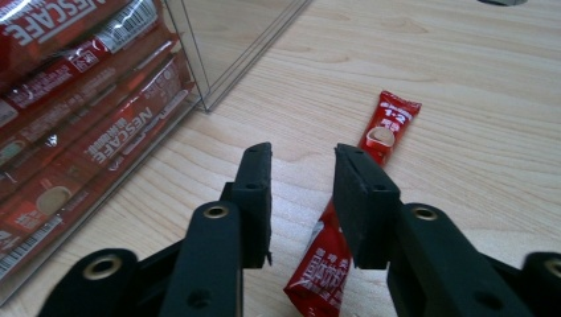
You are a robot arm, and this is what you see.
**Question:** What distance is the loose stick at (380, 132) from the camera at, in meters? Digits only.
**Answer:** 0.165

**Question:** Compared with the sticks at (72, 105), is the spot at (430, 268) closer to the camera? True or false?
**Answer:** True.

